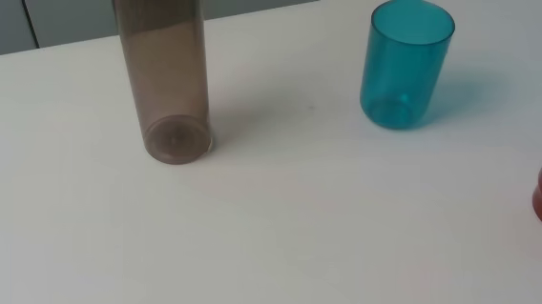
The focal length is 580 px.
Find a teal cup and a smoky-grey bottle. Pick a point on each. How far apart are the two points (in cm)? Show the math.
Teal cup: at (406, 64), depth ≈ 48.5 cm
Smoky-grey bottle: at (162, 80), depth ≈ 44.7 cm
Gap in the image plane ≈ 19.9 cm
Depth gap = 48.5 - 44.7 = 3.8 cm
Total distance = sqrt(gap in the image plane^2 + depth gap^2) = sqrt(19.9^2 + 3.8^2) = 20.3 cm
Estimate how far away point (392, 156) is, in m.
0.521
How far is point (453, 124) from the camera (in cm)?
55.0
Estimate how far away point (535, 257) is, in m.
0.454
